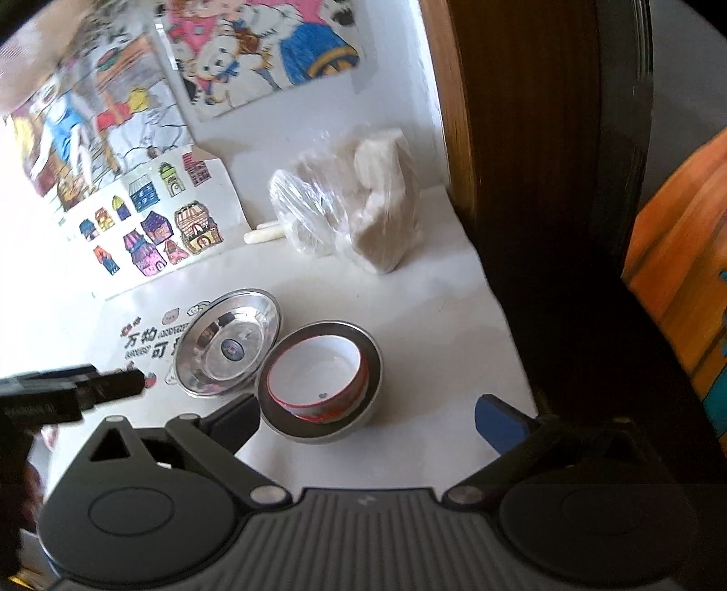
Operator: Roughly how much farther back than the white bowl at pixel [314, 375] is the spot at pixel [401, 295]? (Unit: millimetres) Return JSON.
Robot: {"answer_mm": 87}
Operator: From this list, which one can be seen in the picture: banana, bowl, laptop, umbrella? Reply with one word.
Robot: Bowl
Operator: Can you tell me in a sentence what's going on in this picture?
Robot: A black two-fingered gripper is held over a white surface with metal dishes, a crumpled plastic bag and colourful cartoon pictures around it.
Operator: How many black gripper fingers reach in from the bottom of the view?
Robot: Two
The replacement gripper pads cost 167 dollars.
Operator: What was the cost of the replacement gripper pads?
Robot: 167 dollars
Operator: I need to know: is the spot at pixel [283, 469] over 680 mm from the camera? Return JSON.
Robot: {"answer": false}
